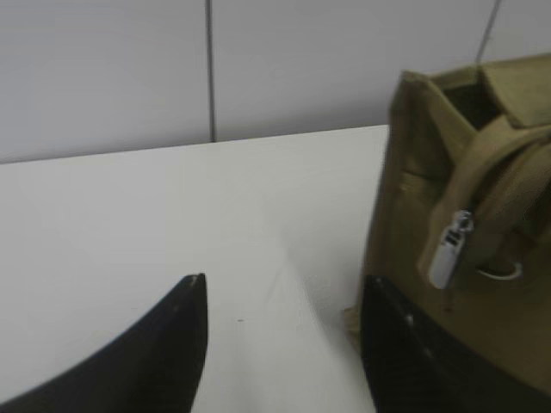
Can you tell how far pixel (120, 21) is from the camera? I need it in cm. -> I'd say 44.1 centimeters.
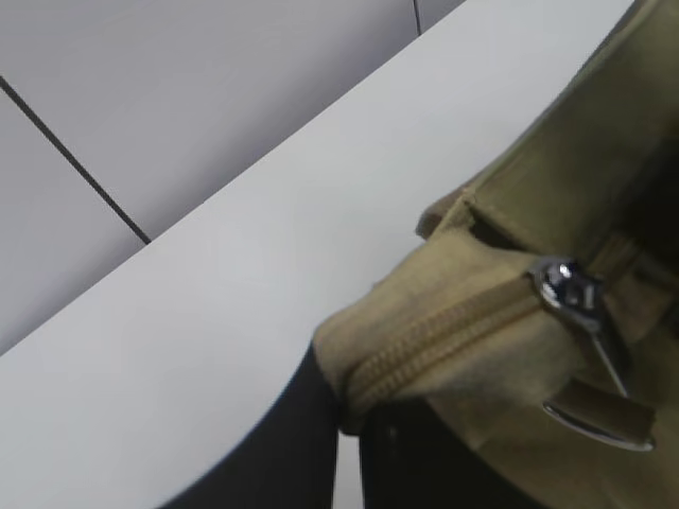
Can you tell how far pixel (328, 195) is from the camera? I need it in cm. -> I'd say 45.1 centimeters.
